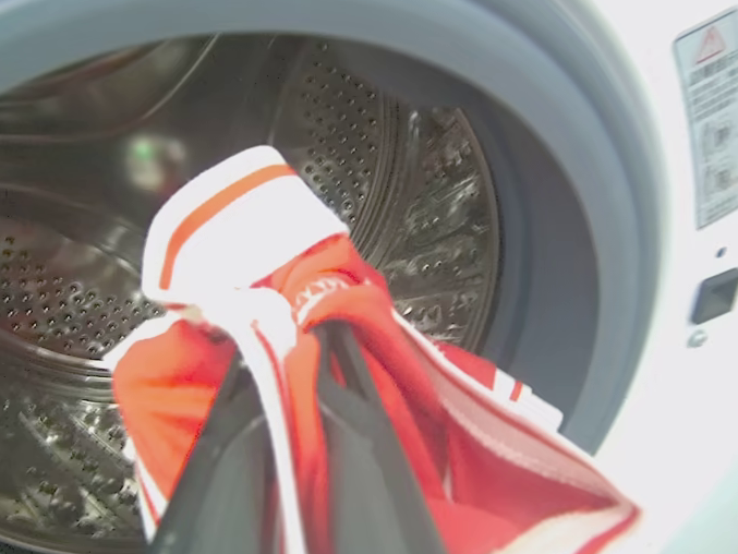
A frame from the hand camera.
Of point 378,26 and point 669,497, nearest the camera position is point 378,26.
From the viewpoint of this photo, point 663,144 is 20 cm away.
Between point 733,436 and point 687,224, the one closer to the camera is point 687,224.
Seen from the camera, point 725,453 lies at a depth of 30 cm.
